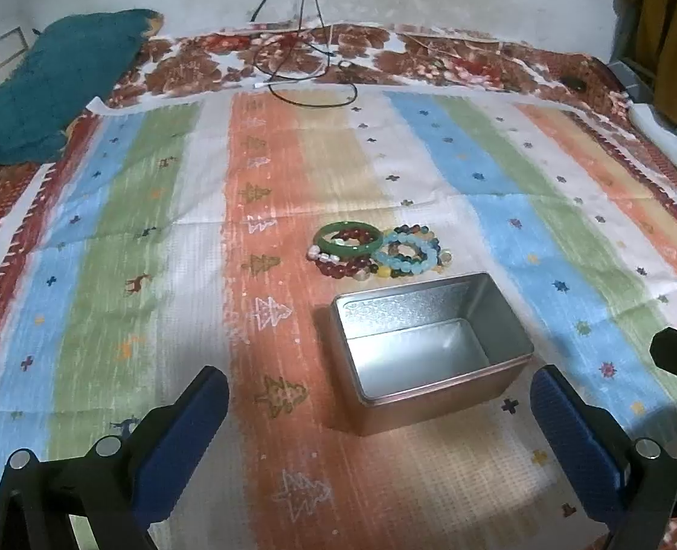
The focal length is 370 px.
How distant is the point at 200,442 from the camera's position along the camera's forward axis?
0.306 ft

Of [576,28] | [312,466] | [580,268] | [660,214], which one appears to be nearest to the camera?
[312,466]

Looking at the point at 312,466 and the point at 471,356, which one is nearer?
the point at 312,466

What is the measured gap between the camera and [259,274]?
373 mm

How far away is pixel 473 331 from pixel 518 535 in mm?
193

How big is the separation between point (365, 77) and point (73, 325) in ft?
2.519

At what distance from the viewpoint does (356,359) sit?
314 mm

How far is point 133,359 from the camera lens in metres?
0.297

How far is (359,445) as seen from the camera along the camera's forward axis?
264 millimetres

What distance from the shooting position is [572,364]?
1.026ft

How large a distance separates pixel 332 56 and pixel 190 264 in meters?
0.717

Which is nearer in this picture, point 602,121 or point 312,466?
point 312,466

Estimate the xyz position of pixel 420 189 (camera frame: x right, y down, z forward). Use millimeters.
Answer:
(112, -118, 494)

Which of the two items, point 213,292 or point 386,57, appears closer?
point 213,292

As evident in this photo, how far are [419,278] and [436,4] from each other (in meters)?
0.985

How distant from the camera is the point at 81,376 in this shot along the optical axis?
27.7 centimetres

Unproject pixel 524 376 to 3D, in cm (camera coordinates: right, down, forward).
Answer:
(17.1, 9.6, 30.6)

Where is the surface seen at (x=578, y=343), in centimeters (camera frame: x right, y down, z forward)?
(25.2, 7.5, 33.1)

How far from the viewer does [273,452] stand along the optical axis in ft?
0.825

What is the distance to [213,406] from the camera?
0.104 metres

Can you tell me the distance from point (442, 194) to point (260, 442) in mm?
389

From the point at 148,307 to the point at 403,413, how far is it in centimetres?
26.0

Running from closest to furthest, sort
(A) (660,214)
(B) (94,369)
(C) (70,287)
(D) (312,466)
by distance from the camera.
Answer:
(D) (312,466) < (B) (94,369) < (C) (70,287) < (A) (660,214)
